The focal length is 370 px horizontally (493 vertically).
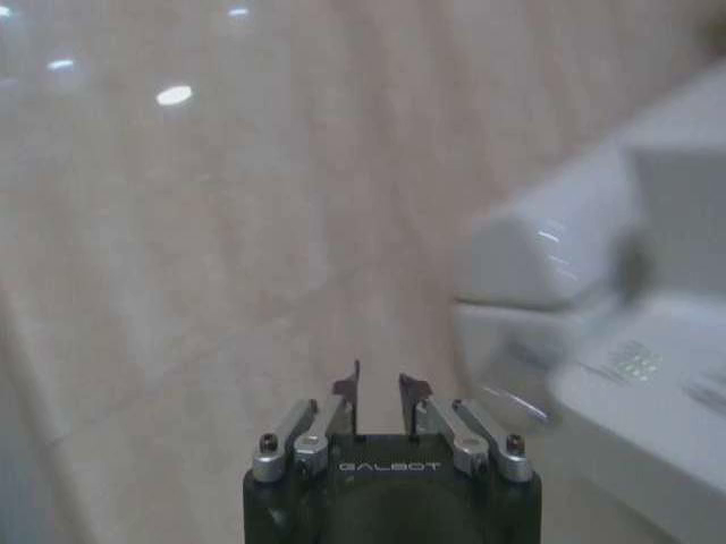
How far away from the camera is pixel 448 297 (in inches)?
21.80
